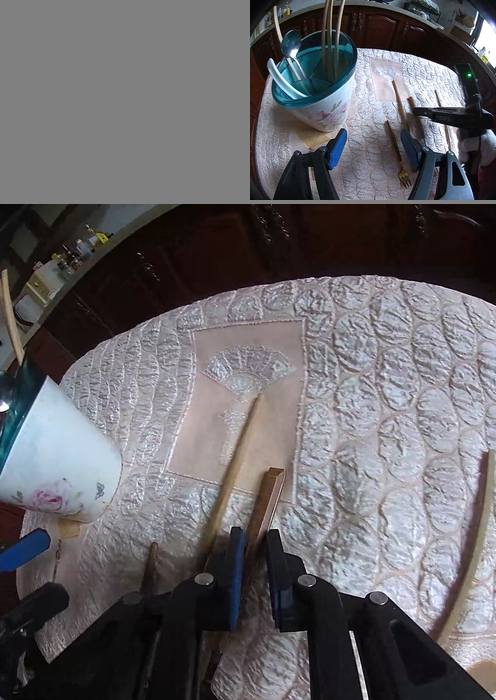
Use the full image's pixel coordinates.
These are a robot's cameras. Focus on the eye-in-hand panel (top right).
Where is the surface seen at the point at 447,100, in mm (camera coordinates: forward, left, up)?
(273, -279, 20)

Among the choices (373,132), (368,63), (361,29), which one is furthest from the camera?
(361,29)

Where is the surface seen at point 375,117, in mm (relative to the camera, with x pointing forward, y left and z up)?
(191, -5, -24)

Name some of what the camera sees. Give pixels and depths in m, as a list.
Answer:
- holder (323, 107): 0.082 m
- gold fork (397, 153): 0.156 m

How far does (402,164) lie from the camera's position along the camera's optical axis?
14.5 centimetres

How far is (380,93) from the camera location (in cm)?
22.6

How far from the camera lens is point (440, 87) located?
0.293 meters

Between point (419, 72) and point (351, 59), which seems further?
point (419, 72)

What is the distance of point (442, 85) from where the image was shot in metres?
0.299

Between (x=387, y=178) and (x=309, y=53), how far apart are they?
0.250 m

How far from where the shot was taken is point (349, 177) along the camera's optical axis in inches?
4.67

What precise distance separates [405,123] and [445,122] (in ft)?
0.305

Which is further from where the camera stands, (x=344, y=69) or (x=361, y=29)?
(x=361, y=29)

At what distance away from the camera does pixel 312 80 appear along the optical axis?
9.8cm

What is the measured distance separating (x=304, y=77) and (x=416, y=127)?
24.0cm

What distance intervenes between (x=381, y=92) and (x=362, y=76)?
0.217 ft

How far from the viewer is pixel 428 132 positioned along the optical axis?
0.623ft

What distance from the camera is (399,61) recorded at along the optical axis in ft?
0.866
